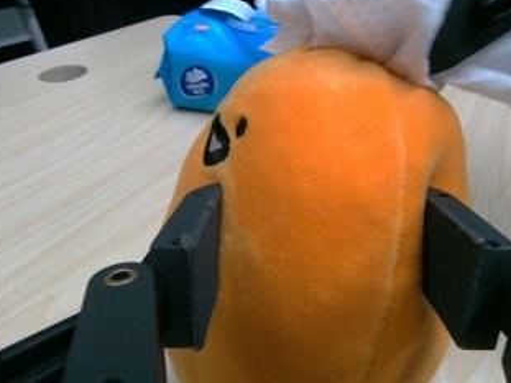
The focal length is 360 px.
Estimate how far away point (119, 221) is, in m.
0.225
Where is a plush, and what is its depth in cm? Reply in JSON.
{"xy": [326, 145], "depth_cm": 7.8}
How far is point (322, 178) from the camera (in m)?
0.076
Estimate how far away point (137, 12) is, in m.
1.338
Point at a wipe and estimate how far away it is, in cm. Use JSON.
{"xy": [380, 23], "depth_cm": 9.5}
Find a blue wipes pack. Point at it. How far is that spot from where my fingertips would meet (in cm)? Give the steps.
Where the fingertips would meet: at (314, 209), depth ≈ 11.4 cm
Blue wipes pack: at (216, 40), depth ≈ 29.9 cm
Forward = object depth − fingertip depth = 29.9 − 11.4 = 18.5 cm
Right of the fingertips ≈ -6.7 cm
Down from the fingertips ≈ -13.0 cm
Total distance = √(forward² + right² + down²) = √(18.5² + (-6.7)² + (-13.0)²) = 23.6 cm
